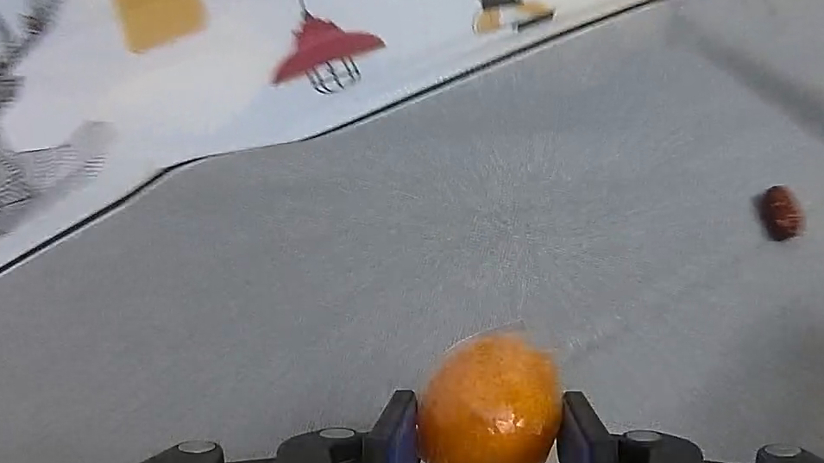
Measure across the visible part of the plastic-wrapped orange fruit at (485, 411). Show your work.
Physical span ~ 2.9 cm
Endpoints: (429, 383), (551, 444)
Span in pixels = sqrt((551 - 429)**2 + (444 - 383)**2) = 136 px
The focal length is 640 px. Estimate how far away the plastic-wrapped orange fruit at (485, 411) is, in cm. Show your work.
Depth = focal length * physical span / span in pixels = 640 * 2.9 / 136 = 13.6 cm
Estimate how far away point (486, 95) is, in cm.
39.7
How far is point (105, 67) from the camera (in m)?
0.369
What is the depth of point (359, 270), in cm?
31.6
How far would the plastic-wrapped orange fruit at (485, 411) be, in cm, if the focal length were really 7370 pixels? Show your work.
Depth = focal length * physical span / span in pixels = 7370 * 2.9 / 136 = 157.2 cm
